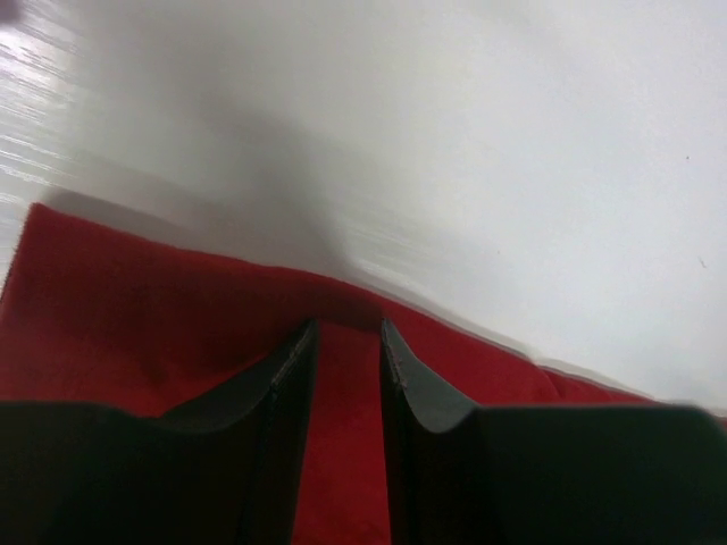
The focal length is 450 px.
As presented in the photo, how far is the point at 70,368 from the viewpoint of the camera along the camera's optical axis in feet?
0.40

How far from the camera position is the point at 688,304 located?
0.843 ft

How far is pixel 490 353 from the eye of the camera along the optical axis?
192 millimetres

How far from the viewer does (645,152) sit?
0.19m

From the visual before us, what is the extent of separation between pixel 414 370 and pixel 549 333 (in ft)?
0.45

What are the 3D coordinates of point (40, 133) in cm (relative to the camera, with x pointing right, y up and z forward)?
(-7.3, 3.3, 10.0)

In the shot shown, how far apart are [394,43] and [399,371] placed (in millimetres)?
91

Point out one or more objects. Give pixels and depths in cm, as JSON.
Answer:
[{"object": "red cloth", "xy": [135, 308], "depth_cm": 12.4}]

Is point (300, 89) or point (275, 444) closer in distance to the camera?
point (275, 444)

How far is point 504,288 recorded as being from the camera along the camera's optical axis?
0.18m

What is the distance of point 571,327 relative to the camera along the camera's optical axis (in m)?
0.22

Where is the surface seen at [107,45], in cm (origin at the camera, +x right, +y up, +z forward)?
(-5.7, 5.2, 9.9)

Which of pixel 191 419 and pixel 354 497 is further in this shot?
pixel 354 497

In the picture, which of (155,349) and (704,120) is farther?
(704,120)

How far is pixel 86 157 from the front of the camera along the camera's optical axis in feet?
0.35

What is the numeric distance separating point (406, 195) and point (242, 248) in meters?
0.06

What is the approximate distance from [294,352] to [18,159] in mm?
77

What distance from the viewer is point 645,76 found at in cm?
17.0
